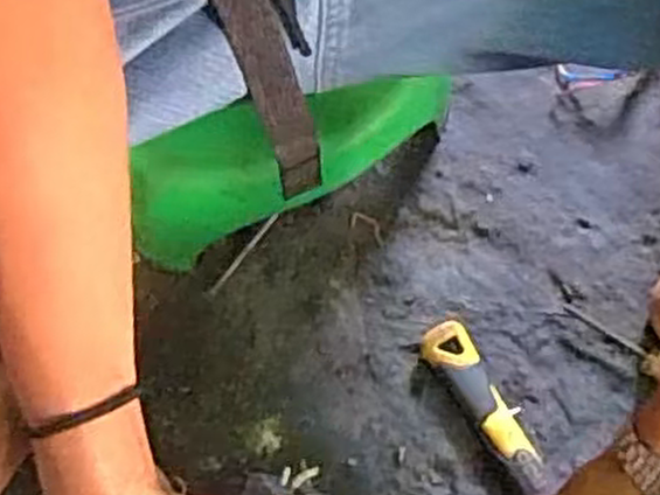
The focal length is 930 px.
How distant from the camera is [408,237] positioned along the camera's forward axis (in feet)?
2.310

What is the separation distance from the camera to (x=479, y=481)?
25.34 inches

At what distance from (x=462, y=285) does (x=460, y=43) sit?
0.993ft

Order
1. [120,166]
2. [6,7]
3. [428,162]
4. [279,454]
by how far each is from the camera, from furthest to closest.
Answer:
[428,162], [279,454], [120,166], [6,7]

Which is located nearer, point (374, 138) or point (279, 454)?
point (374, 138)

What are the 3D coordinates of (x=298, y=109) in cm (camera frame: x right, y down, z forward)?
(-1.5, -6.6, 44.7)

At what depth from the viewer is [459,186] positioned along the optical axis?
71.2 centimetres

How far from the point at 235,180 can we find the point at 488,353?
239 mm

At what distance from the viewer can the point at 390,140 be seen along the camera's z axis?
598 mm

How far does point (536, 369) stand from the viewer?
0.672 meters

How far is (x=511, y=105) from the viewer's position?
729mm

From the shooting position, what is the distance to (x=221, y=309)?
2.212ft

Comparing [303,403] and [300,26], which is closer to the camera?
[300,26]

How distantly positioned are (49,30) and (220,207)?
0.244 metres

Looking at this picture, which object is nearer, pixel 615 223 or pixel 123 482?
pixel 123 482

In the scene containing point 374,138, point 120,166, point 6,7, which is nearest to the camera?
point 6,7

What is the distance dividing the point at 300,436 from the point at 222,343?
0.281 feet

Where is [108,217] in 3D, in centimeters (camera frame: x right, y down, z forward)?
(-8.6, -1.1, 36.8)

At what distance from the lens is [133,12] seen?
40.7 cm

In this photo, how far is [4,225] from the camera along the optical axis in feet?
1.134

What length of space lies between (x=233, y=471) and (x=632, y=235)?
34.2 cm

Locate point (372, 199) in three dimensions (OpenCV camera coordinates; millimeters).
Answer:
(33, -37, 714)

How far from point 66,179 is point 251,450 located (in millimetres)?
337
